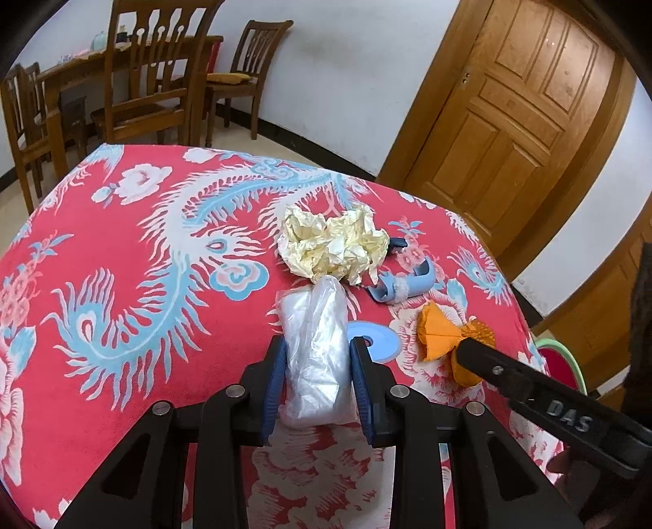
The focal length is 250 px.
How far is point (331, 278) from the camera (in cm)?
13.0
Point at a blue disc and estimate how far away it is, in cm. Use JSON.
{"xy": [377, 344], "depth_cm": 15.0}
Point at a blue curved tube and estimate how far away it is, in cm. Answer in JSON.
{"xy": [401, 287], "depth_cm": 16.7}
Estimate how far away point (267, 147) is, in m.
1.507
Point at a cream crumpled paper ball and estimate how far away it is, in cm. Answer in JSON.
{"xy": [332, 244], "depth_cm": 14.0}
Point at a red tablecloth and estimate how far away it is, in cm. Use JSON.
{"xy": [122, 261], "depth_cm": 13.3}
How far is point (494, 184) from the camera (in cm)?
112.7
